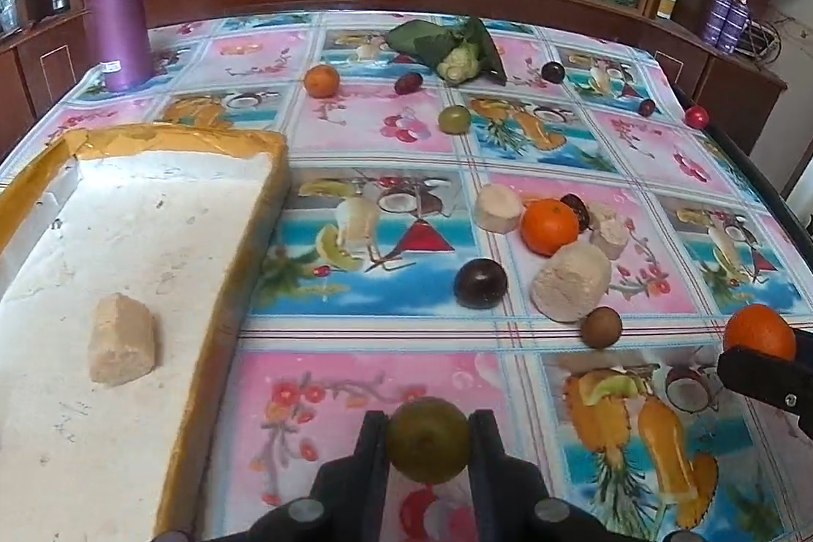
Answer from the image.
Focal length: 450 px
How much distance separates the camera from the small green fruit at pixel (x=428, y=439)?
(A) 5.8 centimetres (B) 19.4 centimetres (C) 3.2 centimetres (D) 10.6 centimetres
(D) 10.6 centimetres
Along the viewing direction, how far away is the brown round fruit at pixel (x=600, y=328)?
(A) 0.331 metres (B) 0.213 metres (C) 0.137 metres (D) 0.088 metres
(B) 0.213 metres
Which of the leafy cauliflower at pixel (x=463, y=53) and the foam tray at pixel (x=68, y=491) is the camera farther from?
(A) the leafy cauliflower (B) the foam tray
(A) the leafy cauliflower
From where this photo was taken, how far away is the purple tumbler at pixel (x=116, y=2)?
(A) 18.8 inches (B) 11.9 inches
(B) 11.9 inches
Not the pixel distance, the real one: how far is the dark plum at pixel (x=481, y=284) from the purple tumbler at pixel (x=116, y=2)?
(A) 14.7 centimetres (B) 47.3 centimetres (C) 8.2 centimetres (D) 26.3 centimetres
(B) 47.3 centimetres
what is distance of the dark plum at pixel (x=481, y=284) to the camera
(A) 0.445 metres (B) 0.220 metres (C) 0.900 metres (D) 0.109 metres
(B) 0.220 metres
